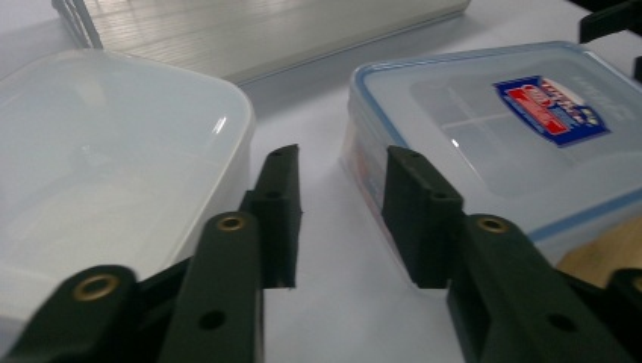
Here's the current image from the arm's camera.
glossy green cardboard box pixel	not in this picture
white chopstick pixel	not in view
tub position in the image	(97, 168)
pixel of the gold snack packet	no gold snack packet in view
